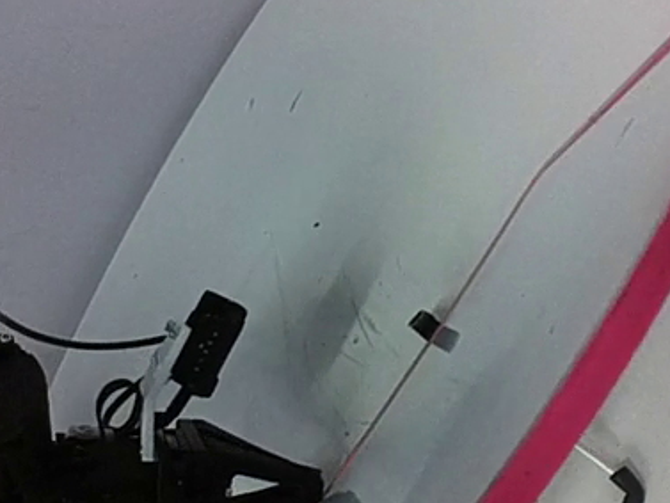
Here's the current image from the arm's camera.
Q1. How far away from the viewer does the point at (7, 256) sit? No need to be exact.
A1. The depth is 0.57 metres.

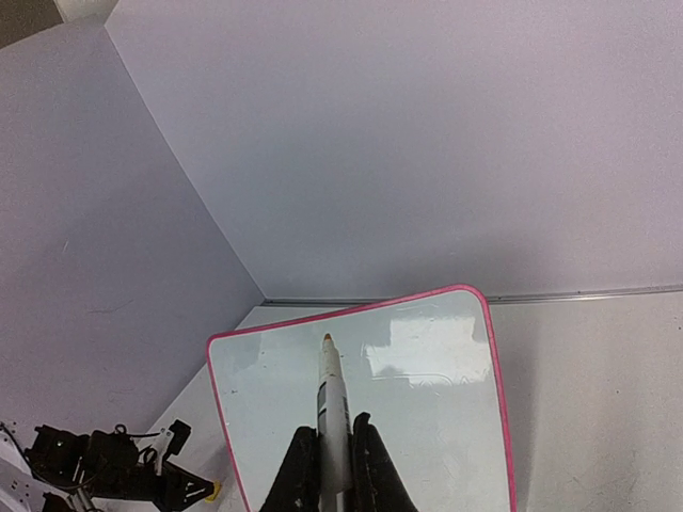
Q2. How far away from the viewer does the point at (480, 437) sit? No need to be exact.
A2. The depth is 0.30 metres.

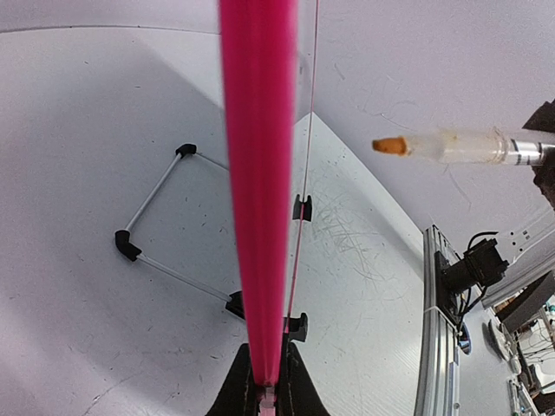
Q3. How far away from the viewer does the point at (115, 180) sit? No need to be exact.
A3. The depth is 0.24 metres.

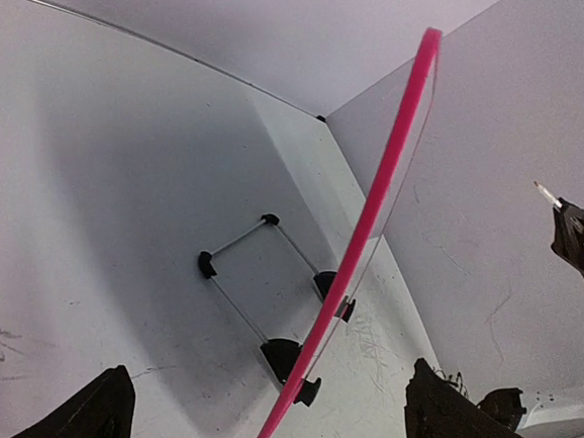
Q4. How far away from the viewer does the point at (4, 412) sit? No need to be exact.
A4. The depth is 0.12 metres.

